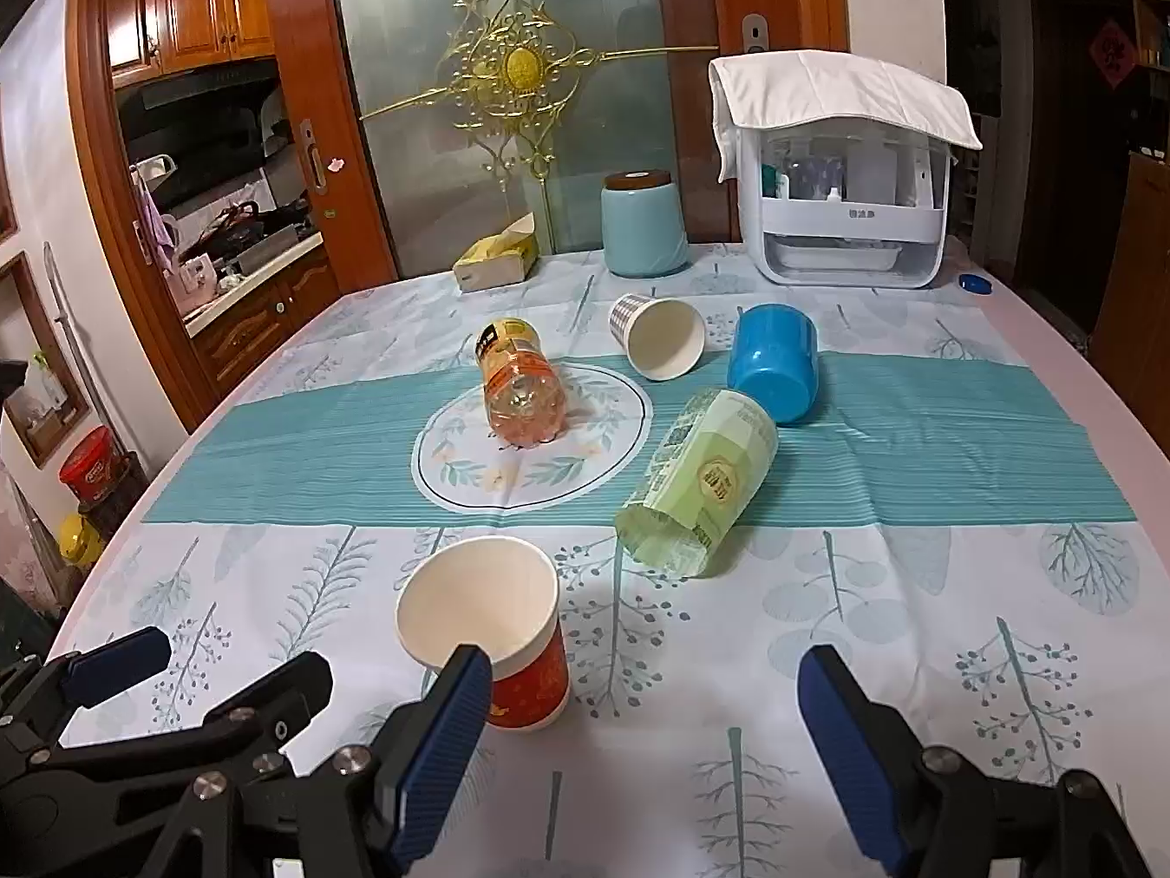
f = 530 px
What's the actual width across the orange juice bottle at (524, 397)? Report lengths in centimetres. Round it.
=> Approximately 5 cm.
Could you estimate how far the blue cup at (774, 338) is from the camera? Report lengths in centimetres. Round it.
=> The depth is 38 cm.
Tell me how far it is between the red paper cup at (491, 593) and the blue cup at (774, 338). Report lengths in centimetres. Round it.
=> The distance is about 28 cm.
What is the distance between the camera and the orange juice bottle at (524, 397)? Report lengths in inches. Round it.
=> 15 in from the camera.
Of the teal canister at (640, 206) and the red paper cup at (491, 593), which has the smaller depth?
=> The red paper cup.
